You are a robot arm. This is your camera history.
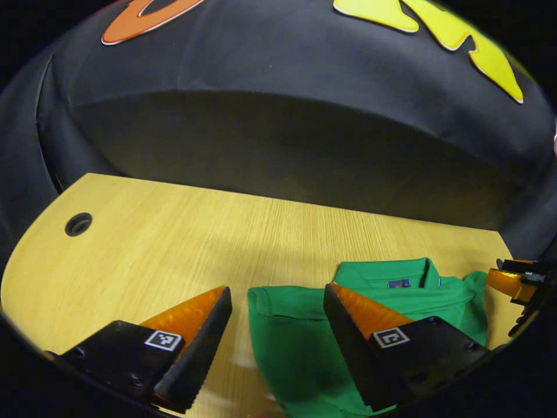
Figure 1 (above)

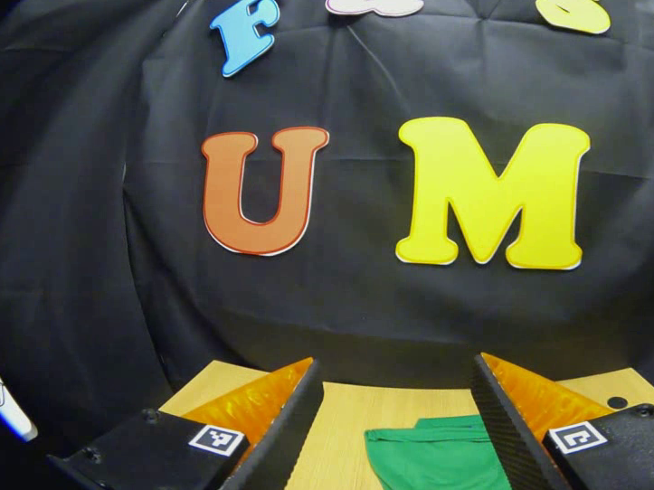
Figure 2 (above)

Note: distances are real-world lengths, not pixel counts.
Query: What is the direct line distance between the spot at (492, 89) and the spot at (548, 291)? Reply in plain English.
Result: Estimated: 34.4 cm.
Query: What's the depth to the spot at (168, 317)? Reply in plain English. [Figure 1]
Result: It's about 7.8 cm away.
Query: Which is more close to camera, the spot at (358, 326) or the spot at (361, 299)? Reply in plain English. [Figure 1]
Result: The spot at (358, 326) is closer to the camera.
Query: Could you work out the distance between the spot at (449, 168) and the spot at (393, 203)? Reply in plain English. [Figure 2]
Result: About 8.9 cm apart.
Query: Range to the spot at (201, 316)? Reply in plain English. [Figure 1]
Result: I'd estimate 8.9 cm.
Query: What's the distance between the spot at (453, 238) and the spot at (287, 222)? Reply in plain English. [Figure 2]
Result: Just about 22.9 cm.
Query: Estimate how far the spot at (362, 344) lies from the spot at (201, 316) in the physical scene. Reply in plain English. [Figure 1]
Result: It's about 9.4 cm.
